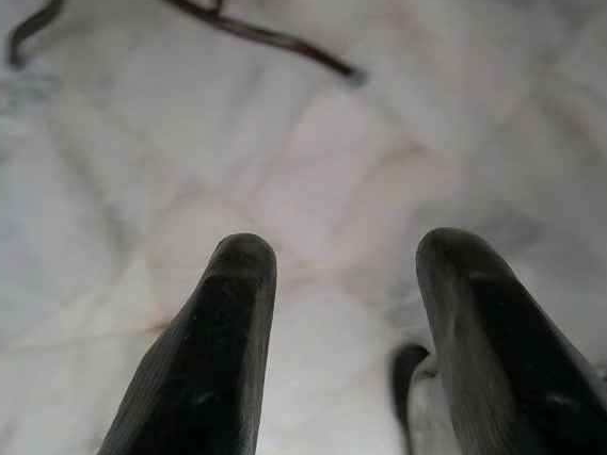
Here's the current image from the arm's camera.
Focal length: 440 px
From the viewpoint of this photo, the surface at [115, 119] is 31.6 in away.
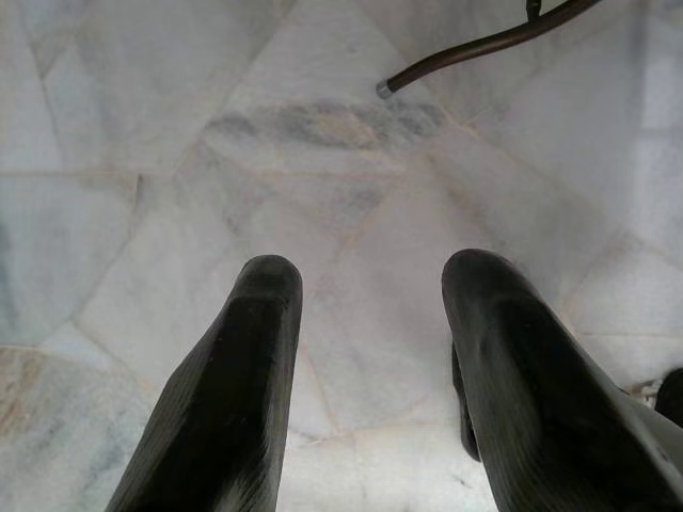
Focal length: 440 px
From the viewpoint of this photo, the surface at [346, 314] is 25.7 in away.
